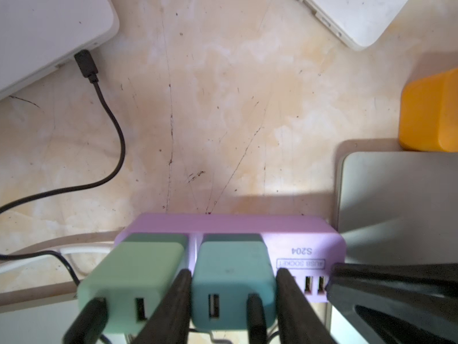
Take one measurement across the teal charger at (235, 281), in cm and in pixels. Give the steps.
Actual size ~ 3.8 cm
Edge pixels: (191, 282), (275, 281)
Apparent size = sqrt((275 - 191)**2 + (282 - 281)**2) = 84 px
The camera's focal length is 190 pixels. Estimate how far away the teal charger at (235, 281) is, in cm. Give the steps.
Depth = focal length * actual size / apparent size = 190 * 3.8 / 84 = 8.6 cm
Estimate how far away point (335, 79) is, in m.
0.146
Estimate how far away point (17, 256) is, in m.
0.160
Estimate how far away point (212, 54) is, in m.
0.143
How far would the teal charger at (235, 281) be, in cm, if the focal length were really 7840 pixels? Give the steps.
Depth = focal length * actual size / apparent size = 7840 * 3.8 / 84 = 354.7 cm
